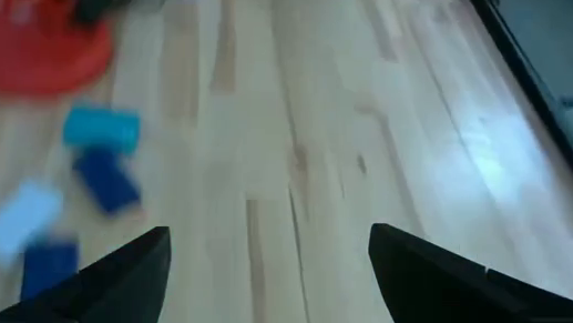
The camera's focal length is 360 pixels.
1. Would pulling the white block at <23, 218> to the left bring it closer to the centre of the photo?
no
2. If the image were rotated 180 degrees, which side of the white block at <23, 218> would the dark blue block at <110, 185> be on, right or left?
left
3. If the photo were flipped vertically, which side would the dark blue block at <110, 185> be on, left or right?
left
